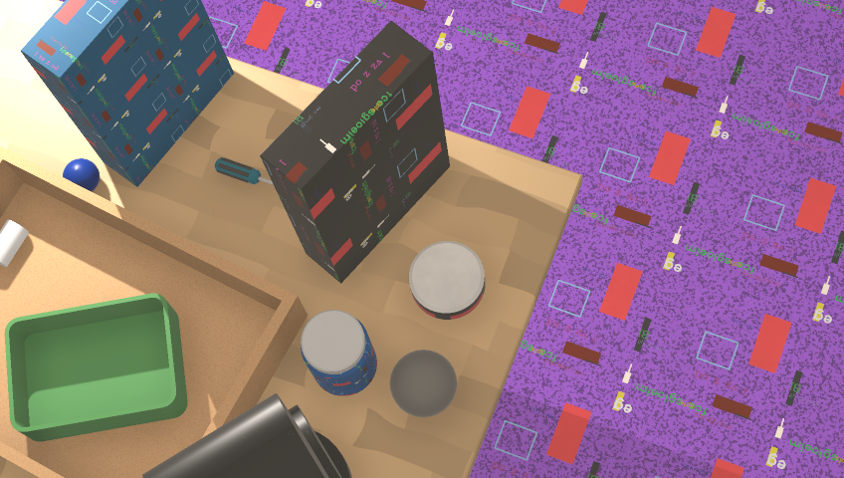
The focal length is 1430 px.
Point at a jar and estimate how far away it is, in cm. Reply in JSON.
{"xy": [338, 353], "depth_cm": 150.1}
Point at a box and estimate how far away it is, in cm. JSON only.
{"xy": [361, 151], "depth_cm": 142.2}
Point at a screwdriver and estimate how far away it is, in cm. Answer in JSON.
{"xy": [239, 171], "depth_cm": 167.6}
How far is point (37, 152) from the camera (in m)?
1.725
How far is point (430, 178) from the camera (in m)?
1.649
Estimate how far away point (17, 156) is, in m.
1.642
